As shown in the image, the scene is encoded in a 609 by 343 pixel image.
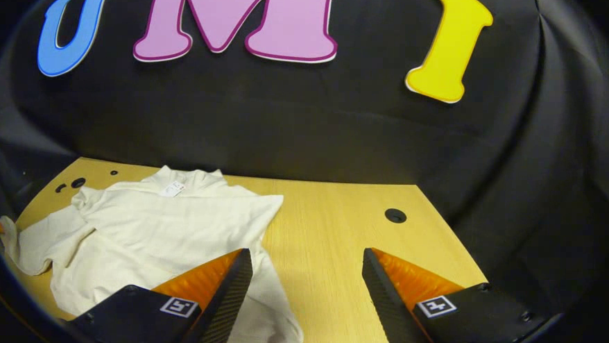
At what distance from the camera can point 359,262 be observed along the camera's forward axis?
0.347m

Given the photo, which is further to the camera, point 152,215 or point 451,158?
point 451,158

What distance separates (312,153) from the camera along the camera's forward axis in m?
0.486

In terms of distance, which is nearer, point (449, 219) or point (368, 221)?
point (368, 221)

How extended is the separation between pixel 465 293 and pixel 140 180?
0.588 meters

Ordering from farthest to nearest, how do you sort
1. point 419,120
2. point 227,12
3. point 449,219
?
point 449,219
point 419,120
point 227,12

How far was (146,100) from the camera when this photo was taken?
0.346 metres

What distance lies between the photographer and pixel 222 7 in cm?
23.6

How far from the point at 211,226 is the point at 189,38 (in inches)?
14.63

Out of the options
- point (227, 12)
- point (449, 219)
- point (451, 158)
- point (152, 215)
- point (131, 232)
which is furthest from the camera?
point (449, 219)

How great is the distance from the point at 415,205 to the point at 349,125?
28.0 cm

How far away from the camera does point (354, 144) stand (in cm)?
47.2

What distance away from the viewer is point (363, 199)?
1.657ft

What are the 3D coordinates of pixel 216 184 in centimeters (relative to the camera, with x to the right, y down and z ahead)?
(-19.9, 3.5, 47.2)

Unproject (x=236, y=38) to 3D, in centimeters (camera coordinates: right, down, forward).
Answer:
(-11.0, -23.8, 28.3)

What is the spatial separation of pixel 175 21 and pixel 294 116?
0.303 metres

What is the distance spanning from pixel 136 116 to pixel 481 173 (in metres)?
0.922

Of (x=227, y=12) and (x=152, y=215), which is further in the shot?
(x=152, y=215)

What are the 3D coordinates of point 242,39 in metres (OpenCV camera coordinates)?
(-0.101, -0.236, 0.287)

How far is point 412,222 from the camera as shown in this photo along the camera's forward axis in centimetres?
44.0

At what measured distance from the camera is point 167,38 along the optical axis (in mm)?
253

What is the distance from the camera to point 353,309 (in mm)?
263

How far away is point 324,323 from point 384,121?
429 millimetres
